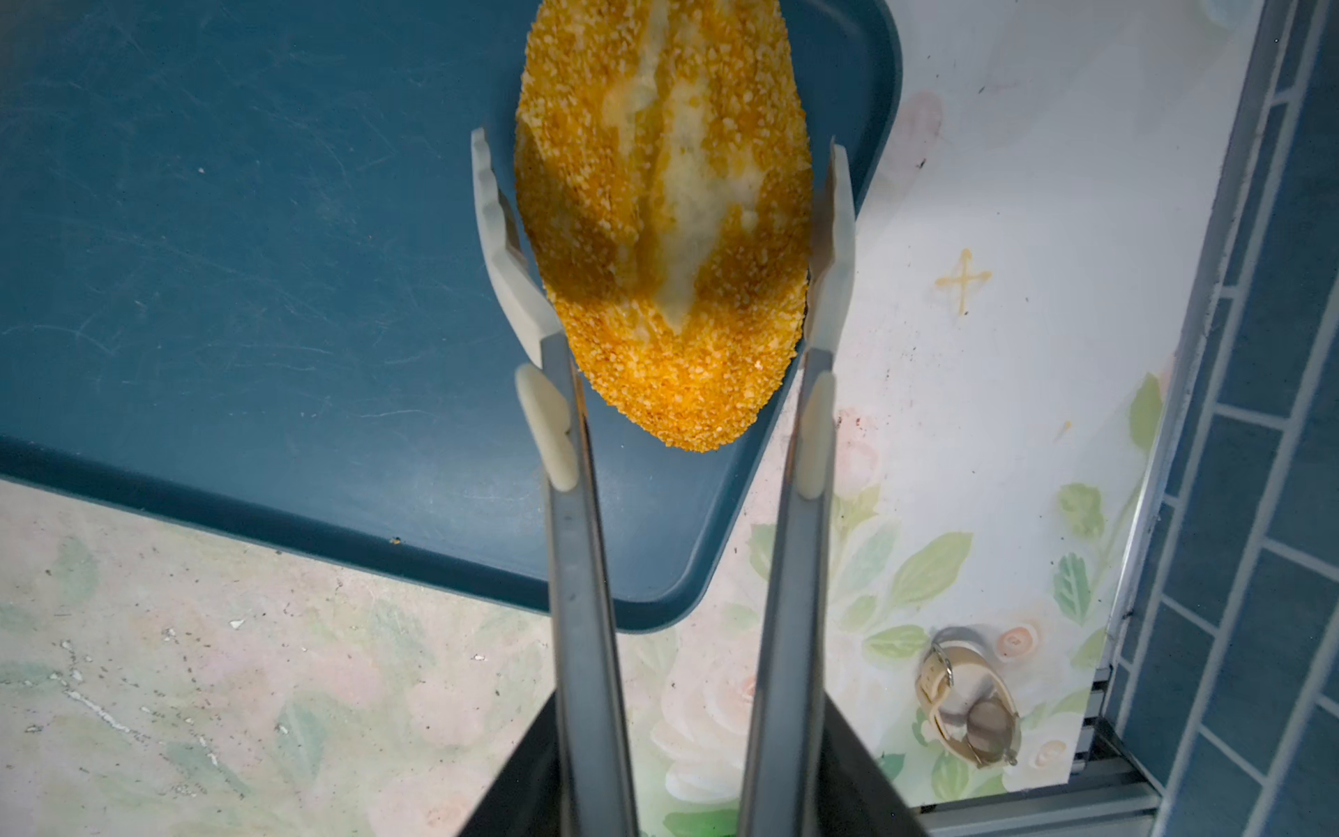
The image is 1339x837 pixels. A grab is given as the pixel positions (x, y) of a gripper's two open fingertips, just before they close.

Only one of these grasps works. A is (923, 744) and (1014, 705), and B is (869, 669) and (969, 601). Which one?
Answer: A

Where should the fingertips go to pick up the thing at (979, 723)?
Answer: [[912, 730], [1013, 665]]

